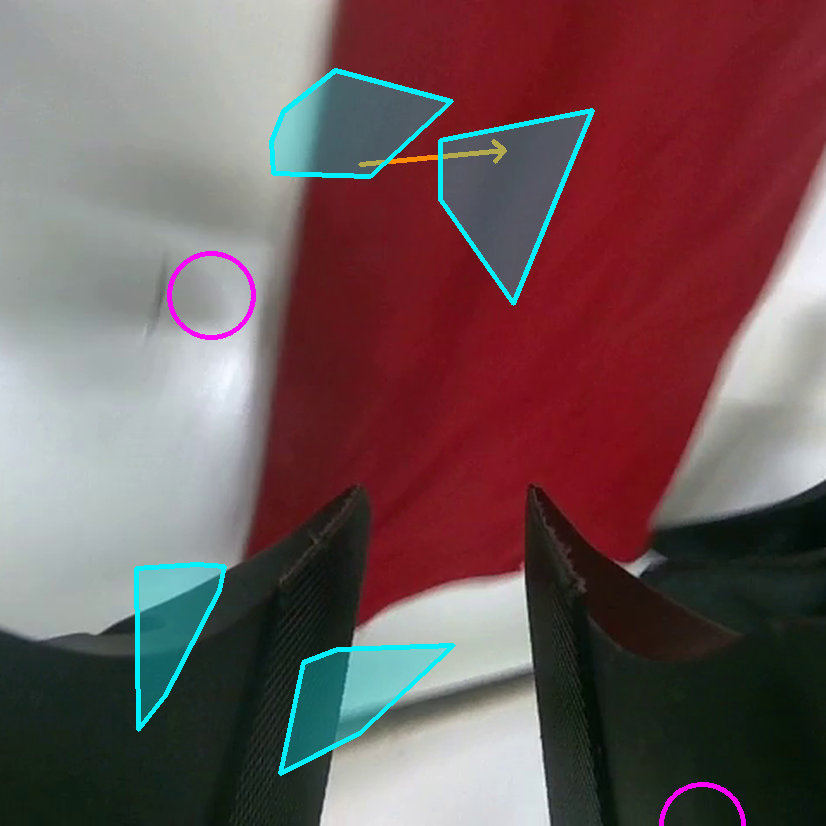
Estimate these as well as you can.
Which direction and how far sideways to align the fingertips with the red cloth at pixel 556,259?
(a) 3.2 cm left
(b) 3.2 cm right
b
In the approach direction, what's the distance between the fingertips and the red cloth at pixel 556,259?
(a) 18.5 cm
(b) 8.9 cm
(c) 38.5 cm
b
